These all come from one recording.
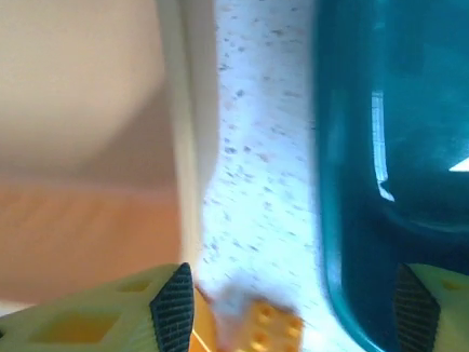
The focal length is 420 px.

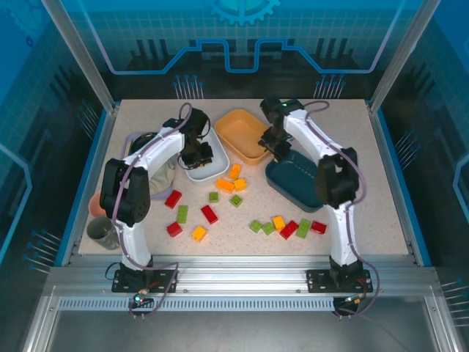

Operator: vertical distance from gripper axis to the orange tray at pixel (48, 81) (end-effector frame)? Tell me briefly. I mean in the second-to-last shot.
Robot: 0.9 cm up.
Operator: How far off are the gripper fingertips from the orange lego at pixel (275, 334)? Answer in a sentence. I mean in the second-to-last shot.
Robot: The fingertips are 14.5 cm from the orange lego at pixel (275, 334).
